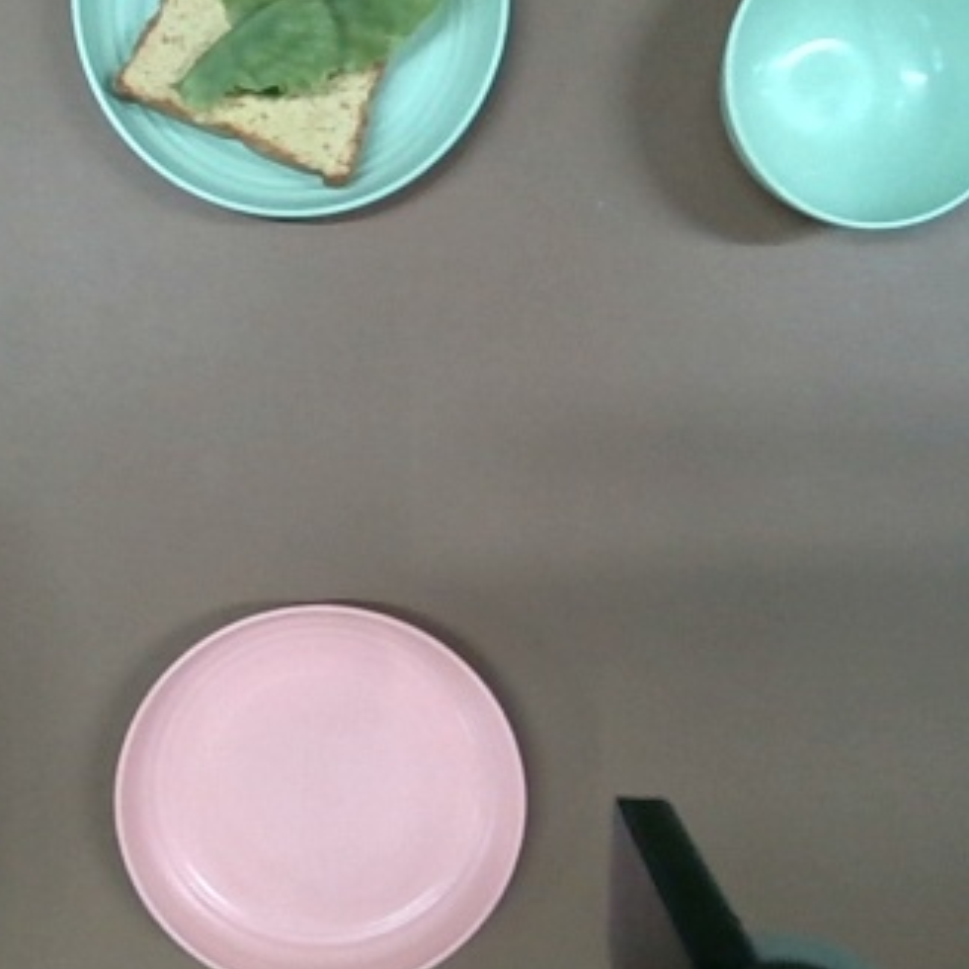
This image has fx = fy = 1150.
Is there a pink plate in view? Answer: yes
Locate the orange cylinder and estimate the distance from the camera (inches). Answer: not found
